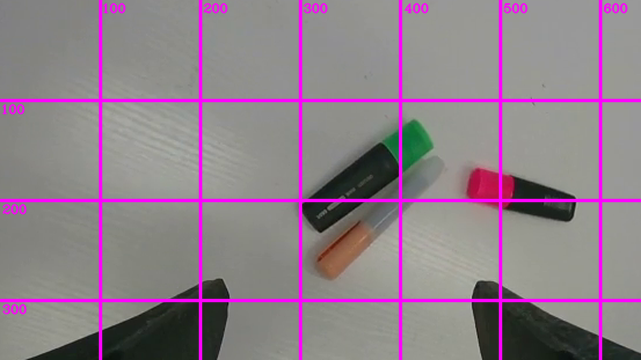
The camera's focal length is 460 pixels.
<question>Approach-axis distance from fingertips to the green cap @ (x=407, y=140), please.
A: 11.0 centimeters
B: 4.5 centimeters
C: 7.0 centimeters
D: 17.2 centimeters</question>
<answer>D</answer>
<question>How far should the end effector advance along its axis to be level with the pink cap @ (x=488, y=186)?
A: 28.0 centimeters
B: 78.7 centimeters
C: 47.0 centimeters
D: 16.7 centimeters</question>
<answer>D</answer>
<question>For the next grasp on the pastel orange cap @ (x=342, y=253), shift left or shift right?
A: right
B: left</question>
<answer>B</answer>
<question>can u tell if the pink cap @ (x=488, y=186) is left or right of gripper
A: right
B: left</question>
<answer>A</answer>
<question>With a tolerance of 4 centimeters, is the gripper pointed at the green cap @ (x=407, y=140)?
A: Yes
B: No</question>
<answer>B</answer>
